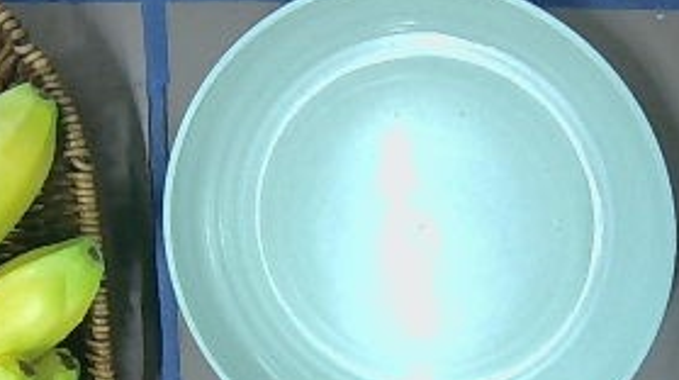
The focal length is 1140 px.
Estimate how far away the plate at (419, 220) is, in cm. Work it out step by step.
Physical size ≈ 19.7 cm
Edge pixels: (164, 226), (675, 226)
Size in pixels = 675 - 164 = 511 px
Distance from the camera = focal length × physical size / size in pixels = 1140 × 19.7 / 511 = 43.9 cm
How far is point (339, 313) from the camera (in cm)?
46.3
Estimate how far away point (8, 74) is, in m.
0.45
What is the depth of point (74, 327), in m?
0.43
